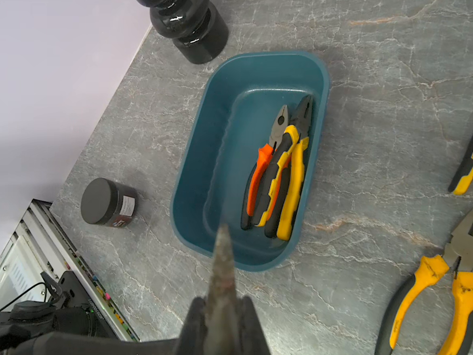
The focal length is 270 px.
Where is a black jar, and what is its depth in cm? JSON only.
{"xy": [108, 202], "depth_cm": 41.1}
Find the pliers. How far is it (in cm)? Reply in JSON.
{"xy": [458, 259], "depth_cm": 25.0}
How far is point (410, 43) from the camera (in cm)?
33.4
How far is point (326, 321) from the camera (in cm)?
28.9
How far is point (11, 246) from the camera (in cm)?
59.5
